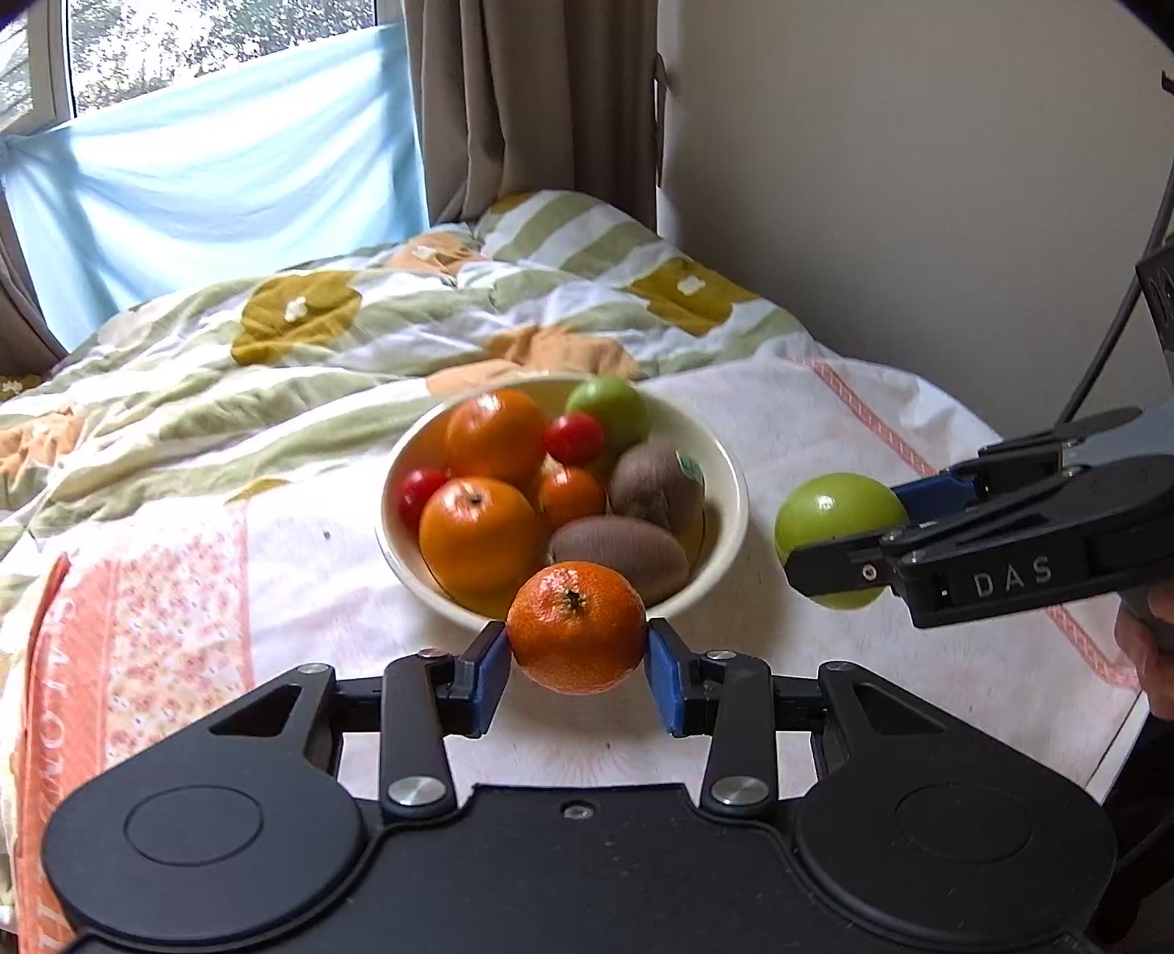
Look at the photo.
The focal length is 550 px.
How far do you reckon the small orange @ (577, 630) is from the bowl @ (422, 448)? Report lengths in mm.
215
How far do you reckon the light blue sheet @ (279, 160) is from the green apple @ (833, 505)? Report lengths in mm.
1488
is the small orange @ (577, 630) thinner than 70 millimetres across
Yes
